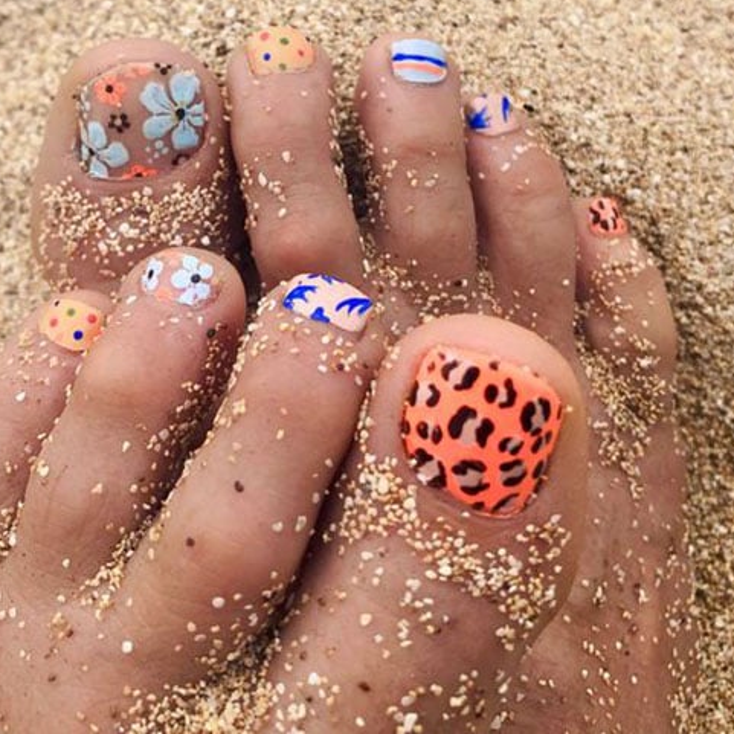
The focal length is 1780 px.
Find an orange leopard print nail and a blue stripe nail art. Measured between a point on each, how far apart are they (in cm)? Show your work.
Orange leopard print nail: at (481, 429), depth: about 19.6 cm
Blue stripe nail art: at (418, 61), depth: about 22.4 cm
Difference in the image plane: about 4.4 cm
Depth difference = 22.4 - 19.6 = 2.8 cm
Straight-line distance = sqrt(difference in the image plane^2 + depth difference^2) = sqrt(4.4^2 + 2.8^2) = 5.2 cm
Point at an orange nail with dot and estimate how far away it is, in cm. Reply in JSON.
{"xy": [280, 51], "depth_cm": 22.2}
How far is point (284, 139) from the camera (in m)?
0.22
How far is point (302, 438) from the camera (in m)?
0.20
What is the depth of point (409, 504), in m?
0.20
